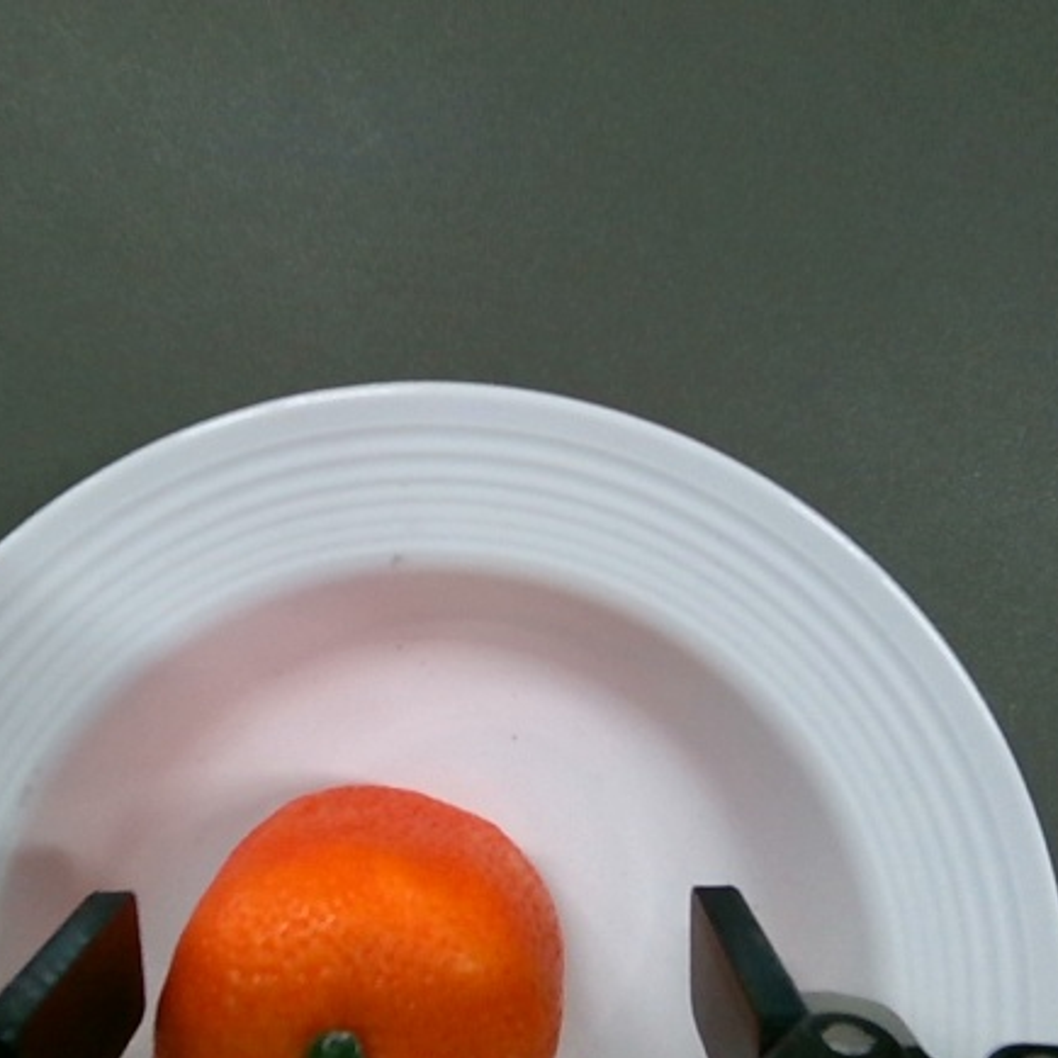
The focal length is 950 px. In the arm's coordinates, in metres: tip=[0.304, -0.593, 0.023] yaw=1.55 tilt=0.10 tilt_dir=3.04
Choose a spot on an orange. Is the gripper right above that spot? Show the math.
Orange: pixel (361, 1008)
Going straight down, the gripper lands at: (420, 950)
Gap right in the image ~ -0.006 m
Gap up in the image ~ 0.005 m (measured parallel to the ground, though from here the point appears below the landing spot)
Image right, in the arm's axes = (cos(yaw), sin(yaw)) = (cos(1.55), sin(1.55)) = (0.021, 1.000)
Image up, in the arm's axes = (-sin(yaw), cos(yaw)) = (-1.000, 0.021)
Move = gap right * image right + gap up * image up = -0.006 * (0.021, 1.000) + 0.005 * (-1.000, 0.021) = (-0.005, -0.006) m
New position = tip + move = (0.304, -0.593) + (-0.005, -0.006) = (0.299, -0.599) m
Distance to move = sqrt((-0.005)**2 + (-0.006)**2) = 0.008 m
Lined up (within 0.02 m)? 0.008 < 0.02, so yes
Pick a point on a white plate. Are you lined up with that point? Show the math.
White plate: pixel (524, 606)
Going straight down, the gripper lands at: (420, 950)
Gap right in the image ~ 0.020 m
Gap up in the image ~ 0.059 m
Image right, in the arm's axes = (cos(yaw), sin(yaw)) = (cos(1.55), sin(1.55)) = (0.021, 1.000)
Image up, in the arm's axes = (-sin(yaw), cos(yaw)) = (-1.000, 0.021)
Move = gap right * image right + gap up * image up = 0.020 * (0.021, 1.000) + 0.059 * (-1.000, 0.021) = (-0.059, 0.021) m
New position = tip + move = (0.304, -0.593) + (-0.059, 0.021) = (0.245, -0.572) m
Distance to move = sqrt((-0.059)**2 + 0.021**2) = 0.063 m
Lined up (within 0.02 m)? 0.063 >= 0.02, so no
